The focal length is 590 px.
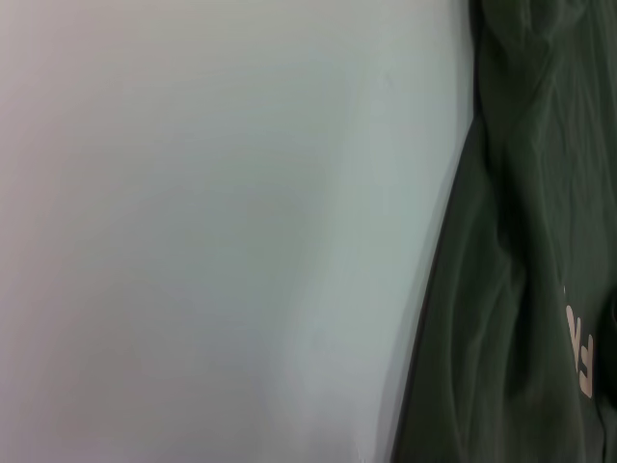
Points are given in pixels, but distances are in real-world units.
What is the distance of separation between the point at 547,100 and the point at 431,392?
155 mm

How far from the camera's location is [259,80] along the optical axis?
0.536 feet

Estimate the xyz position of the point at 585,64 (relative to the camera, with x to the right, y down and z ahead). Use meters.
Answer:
(0.237, -0.143, 0.495)

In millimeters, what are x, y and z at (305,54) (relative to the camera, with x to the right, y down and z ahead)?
(1, -56, 182)

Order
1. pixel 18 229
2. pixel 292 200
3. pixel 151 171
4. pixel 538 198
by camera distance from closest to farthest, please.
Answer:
pixel 18 229, pixel 151 171, pixel 292 200, pixel 538 198

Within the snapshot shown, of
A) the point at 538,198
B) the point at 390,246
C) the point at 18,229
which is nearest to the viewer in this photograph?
the point at 18,229

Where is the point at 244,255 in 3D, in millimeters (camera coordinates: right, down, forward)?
(-15, 5, 151)

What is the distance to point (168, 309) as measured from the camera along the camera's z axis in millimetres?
129

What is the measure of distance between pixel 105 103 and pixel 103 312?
0.043 meters

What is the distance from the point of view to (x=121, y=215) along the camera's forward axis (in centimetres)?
12.3

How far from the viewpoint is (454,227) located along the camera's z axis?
25.0cm

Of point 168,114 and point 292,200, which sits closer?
point 168,114

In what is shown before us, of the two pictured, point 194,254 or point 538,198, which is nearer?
point 194,254

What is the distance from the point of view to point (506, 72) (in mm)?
283

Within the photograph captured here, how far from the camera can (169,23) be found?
0.139 metres

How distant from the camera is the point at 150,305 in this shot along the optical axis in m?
0.126

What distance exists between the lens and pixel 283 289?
0.530ft

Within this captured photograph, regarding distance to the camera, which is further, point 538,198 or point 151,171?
point 538,198

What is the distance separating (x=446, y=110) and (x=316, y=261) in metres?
0.126

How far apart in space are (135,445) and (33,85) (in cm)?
7.3

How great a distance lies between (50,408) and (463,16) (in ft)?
0.871

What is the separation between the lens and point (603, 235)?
48.1 cm

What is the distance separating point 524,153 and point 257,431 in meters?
0.184
